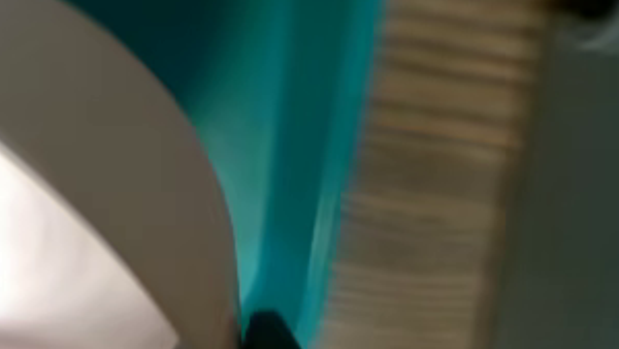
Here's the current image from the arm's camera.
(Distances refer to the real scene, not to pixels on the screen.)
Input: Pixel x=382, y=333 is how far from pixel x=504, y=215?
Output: 1.9 inches
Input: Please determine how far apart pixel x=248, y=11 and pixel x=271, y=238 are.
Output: 2.3 inches
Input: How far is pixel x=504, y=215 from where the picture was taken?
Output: 6.8 inches
